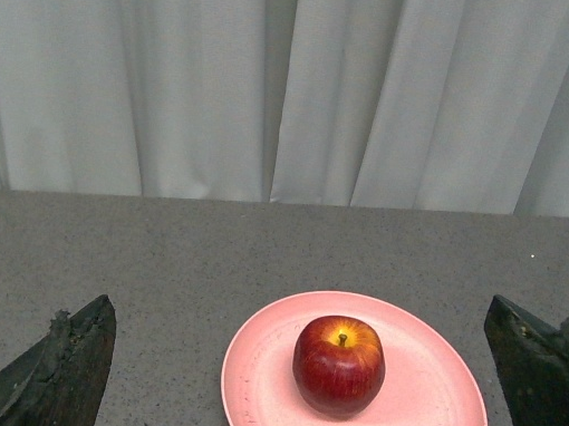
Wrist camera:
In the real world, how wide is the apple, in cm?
7.3cm.
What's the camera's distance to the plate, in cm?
38.2cm.
